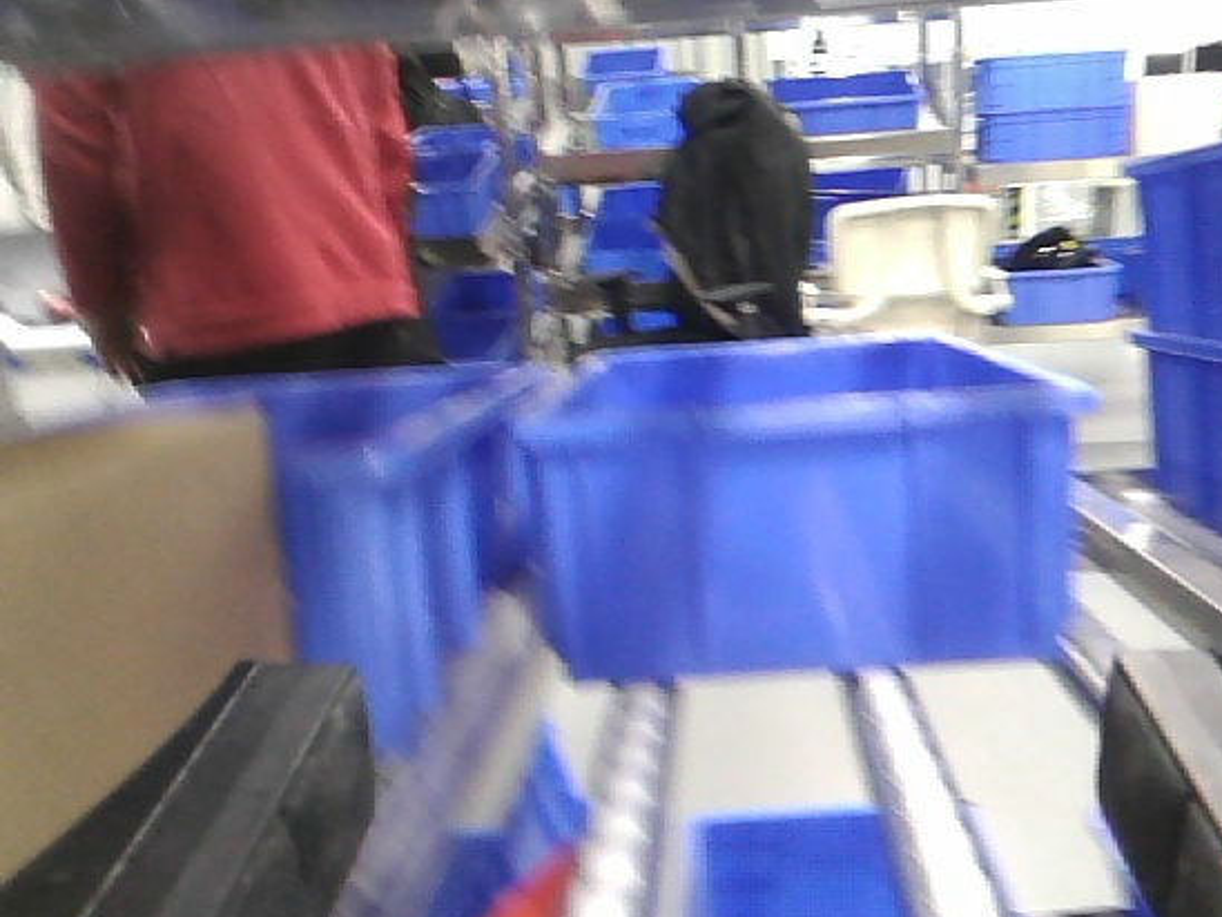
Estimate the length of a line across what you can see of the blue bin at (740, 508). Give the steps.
Real size ≈ 32.1 cm
Edges: (534, 521), (1066, 489)
Apparent size = √((1066 − 534)² + (521 − 489)²) = 533 px
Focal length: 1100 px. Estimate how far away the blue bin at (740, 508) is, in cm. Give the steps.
Distance = focal length × real size ÷ apparent size = 1100 × 32.1 ÷ 533 = 66.2 cm
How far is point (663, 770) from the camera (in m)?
0.569
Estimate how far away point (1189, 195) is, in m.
0.922
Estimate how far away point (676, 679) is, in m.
0.686
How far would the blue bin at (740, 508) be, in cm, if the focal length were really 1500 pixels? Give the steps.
Distance = focal length × real size ÷ apparent size = 1500 × 32.1 ÷ 533 = 90.3 cm
